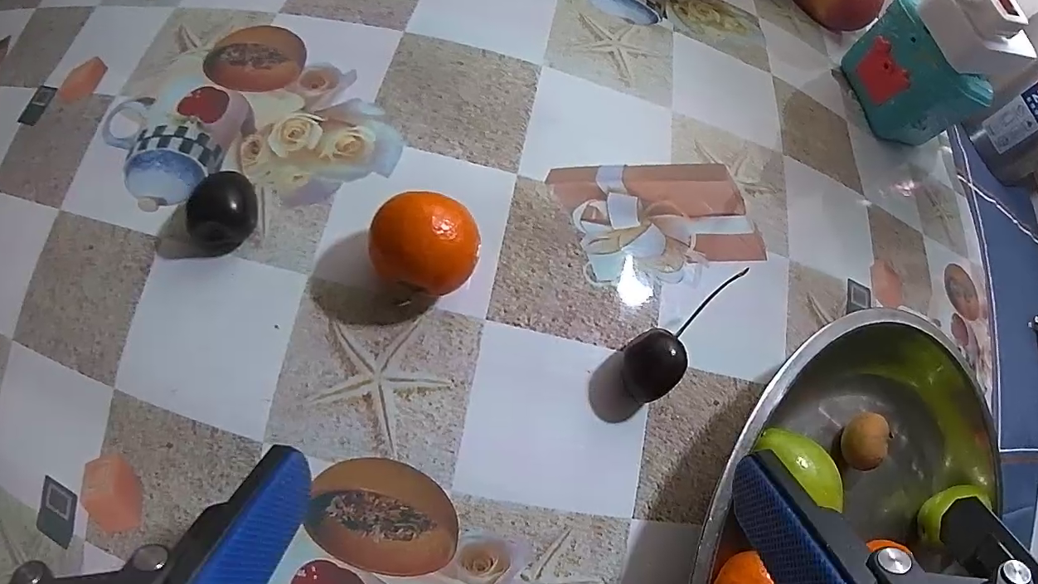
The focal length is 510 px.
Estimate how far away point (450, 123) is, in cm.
20.4
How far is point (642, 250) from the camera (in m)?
0.204
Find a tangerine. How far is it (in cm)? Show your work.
Location: (423, 235)
Edge pixels: (370, 224), (477, 257)
Span in the image = sqrt((477 - 370)^2 + (257 - 224)^2) = 112 px
Actual span ≈ 3.6 cm
Distance = focal length * actual span / span in the image = 510 * 3.6 / 112 = 16.4 cm
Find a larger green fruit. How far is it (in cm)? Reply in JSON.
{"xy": [805, 455], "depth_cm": 15.9}
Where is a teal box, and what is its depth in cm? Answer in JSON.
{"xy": [897, 70], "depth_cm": 23.7}
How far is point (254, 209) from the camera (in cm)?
16.5
